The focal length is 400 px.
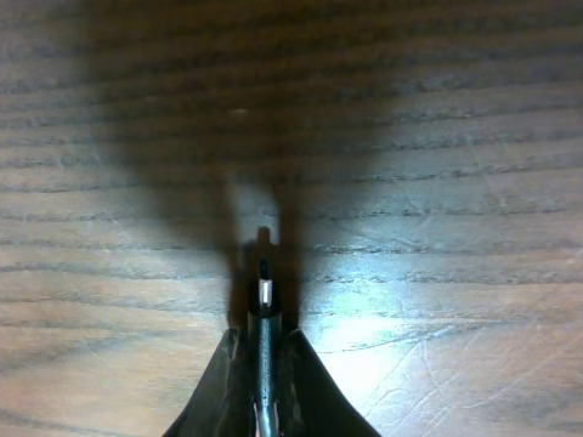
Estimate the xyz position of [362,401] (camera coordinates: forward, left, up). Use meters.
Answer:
(0.113, -0.020, -0.051)

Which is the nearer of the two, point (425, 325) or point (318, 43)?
point (318, 43)

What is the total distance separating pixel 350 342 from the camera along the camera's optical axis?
0.313 feet

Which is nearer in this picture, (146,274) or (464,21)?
(464,21)

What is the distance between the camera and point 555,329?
0.297 ft

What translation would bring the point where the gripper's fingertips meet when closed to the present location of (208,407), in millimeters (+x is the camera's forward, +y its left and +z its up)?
(-32, 4, 4)

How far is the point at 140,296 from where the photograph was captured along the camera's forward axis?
0.285 ft

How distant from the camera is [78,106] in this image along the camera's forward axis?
2.27 inches

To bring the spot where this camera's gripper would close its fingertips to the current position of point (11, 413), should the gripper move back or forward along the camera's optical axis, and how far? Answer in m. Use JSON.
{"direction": "forward", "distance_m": 0.036}

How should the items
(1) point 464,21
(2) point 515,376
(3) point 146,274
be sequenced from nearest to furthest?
(1) point 464,21 < (3) point 146,274 < (2) point 515,376

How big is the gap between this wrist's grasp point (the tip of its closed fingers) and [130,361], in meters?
0.036

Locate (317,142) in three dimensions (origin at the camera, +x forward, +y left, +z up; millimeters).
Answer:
(62, -4, 12)

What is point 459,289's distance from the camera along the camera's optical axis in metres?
0.083

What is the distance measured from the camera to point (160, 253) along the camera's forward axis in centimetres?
7.8

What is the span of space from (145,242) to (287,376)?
0.122 ft

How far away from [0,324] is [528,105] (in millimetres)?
123

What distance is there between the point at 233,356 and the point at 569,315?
0.070 meters

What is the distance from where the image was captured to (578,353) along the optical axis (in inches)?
3.77

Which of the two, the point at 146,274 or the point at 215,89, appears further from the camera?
the point at 146,274

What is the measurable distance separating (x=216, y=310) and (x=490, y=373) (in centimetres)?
6.9

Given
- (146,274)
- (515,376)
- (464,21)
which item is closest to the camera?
(464,21)

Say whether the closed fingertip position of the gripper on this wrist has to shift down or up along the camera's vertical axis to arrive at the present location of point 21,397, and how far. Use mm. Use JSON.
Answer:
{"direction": "down", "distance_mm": 25}

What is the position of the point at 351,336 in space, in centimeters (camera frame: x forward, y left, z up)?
(9.4, -1.4, -2.8)

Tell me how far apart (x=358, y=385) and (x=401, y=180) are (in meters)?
0.066

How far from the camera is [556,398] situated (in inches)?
4.28

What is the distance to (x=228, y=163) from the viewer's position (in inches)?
2.53
